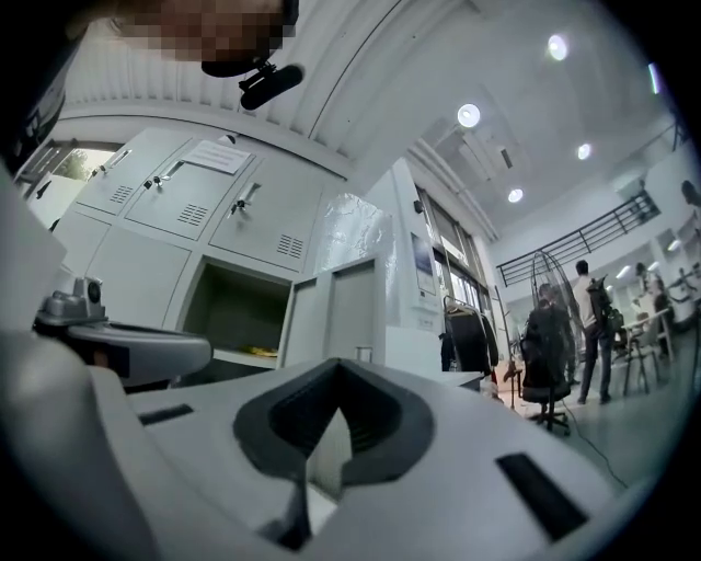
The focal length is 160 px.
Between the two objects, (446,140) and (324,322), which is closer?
(324,322)

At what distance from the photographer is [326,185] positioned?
0.62 m

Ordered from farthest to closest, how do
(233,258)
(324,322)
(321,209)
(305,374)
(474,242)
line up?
(474,242)
(321,209)
(233,258)
(324,322)
(305,374)

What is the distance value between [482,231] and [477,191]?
1692 mm

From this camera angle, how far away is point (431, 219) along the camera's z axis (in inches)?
118.15

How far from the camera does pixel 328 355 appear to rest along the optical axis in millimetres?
274

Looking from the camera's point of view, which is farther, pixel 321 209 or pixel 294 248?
pixel 321 209

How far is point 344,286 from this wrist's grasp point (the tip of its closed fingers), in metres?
0.21

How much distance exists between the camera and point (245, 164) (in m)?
0.46

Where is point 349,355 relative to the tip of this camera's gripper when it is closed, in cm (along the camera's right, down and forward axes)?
(1.6, 6.8, 14.0)

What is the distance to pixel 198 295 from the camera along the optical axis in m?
0.36

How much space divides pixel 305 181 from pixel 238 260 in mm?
400

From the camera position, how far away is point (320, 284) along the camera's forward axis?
34.9 cm

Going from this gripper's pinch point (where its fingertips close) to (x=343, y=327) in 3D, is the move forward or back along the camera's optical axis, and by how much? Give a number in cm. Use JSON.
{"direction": "forward", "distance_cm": 17.2}

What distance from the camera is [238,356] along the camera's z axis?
1.162ft

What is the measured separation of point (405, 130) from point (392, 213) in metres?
0.85

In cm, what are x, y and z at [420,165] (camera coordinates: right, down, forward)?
(172.9, -256.2, 314.4)

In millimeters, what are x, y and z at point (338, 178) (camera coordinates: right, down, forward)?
(-47, -958, 1435)

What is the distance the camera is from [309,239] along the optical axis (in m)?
0.50

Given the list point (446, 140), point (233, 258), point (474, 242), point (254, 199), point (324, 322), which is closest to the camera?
point (324, 322)

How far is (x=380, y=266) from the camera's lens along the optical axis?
267mm

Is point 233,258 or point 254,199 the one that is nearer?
point 233,258

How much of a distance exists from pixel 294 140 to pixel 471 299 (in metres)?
3.85

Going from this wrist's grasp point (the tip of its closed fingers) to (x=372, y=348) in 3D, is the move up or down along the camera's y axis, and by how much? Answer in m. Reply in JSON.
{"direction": "down", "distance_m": 0.047}

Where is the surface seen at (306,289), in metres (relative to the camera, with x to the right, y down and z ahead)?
(-0.091, 0.027, 0.392)

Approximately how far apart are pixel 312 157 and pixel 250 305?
135.2 cm

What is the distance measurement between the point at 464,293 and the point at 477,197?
3.00m
